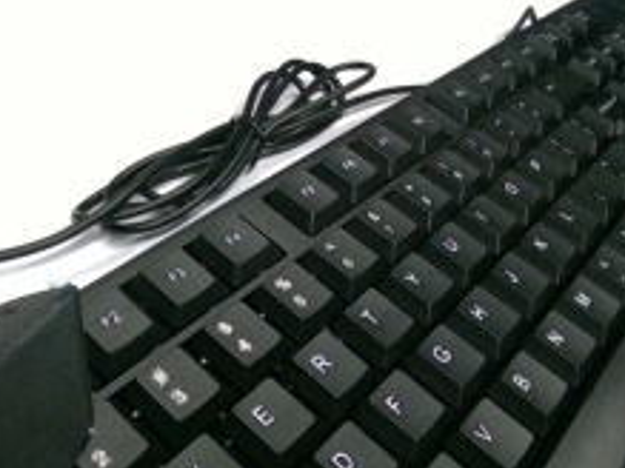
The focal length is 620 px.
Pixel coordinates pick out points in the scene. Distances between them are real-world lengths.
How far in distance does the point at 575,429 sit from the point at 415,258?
59 millimetres

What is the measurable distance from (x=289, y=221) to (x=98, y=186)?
66 millimetres

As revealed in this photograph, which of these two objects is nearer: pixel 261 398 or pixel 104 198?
pixel 261 398

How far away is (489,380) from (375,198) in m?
0.063

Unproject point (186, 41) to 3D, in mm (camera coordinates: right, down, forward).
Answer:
(-53, -81, 267)

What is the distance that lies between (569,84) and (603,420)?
155 mm

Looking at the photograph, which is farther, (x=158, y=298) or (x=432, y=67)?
(x=432, y=67)

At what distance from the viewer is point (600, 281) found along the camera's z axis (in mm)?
179

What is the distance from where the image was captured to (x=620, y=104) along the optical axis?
0.821 ft

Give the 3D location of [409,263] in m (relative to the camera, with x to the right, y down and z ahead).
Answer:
(0.026, 0.008, 0.167)

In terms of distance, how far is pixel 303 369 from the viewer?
139 mm

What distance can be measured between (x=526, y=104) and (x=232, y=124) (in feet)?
0.365

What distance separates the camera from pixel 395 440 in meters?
0.134

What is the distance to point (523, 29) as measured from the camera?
0.288m

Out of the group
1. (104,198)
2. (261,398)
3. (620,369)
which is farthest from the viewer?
(104,198)

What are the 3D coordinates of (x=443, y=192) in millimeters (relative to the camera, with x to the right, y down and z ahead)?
(40, -13, 190)

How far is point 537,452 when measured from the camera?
0.141 meters

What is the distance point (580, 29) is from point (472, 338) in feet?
0.649

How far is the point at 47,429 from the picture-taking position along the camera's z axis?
75 mm

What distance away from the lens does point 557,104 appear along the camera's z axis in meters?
0.240

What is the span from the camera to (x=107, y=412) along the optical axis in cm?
12.4

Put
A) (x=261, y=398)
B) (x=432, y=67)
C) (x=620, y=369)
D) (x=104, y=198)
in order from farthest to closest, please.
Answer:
(x=432, y=67) > (x=104, y=198) > (x=620, y=369) > (x=261, y=398)

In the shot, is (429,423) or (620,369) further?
(620,369)
